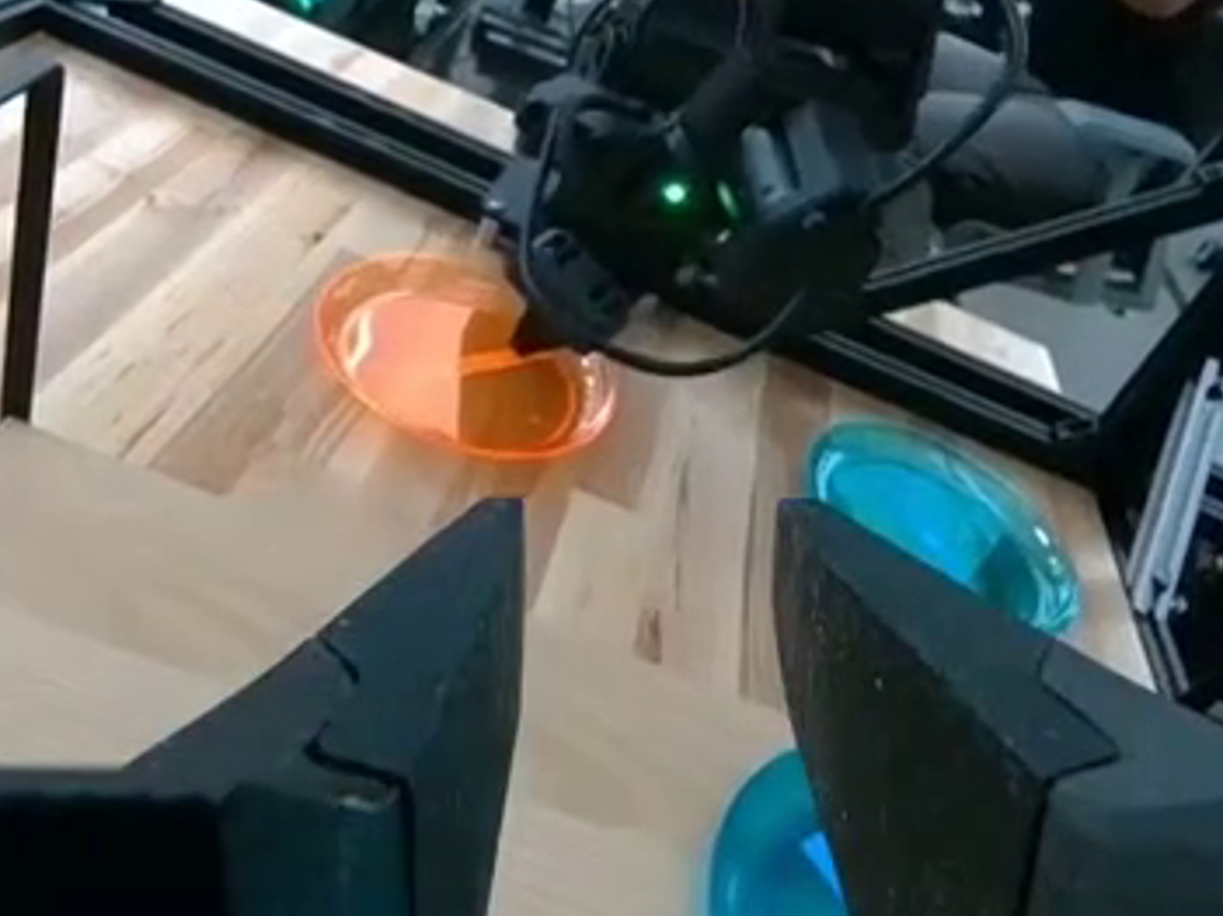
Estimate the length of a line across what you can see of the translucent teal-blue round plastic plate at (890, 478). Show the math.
Real span ~ 16.1 cm
Opposite edges: (823, 435), (1074, 585)
Apparent span = sqrt((1074 - 823)**2 + (585 - 435)**2) = 292 px
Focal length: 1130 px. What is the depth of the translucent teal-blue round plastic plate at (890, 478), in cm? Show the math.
Distance = focal length * real span / apparent span = 1130 * 16.1 / 292 = 62.3 cm
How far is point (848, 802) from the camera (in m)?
0.09
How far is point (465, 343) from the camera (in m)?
0.61
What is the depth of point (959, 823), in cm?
6.8
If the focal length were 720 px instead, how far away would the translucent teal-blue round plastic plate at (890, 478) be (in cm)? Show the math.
Distance = focal length * real span / apparent span = 720 * 16.1 / 292 = 39.7 cm
